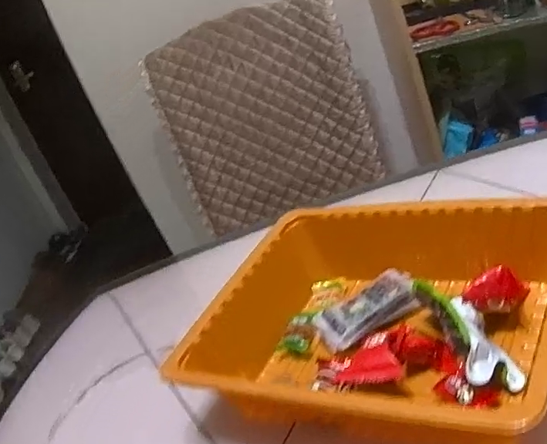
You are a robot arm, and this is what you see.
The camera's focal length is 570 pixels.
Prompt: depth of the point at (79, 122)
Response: 312.4 centimeters.

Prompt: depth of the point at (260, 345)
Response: 47.5 centimeters.

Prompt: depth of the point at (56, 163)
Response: 324.8 centimeters.

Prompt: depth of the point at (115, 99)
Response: 147.3 centimeters.

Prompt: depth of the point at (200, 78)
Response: 122.6 centimeters.

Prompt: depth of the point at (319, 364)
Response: 42.3 centimeters.

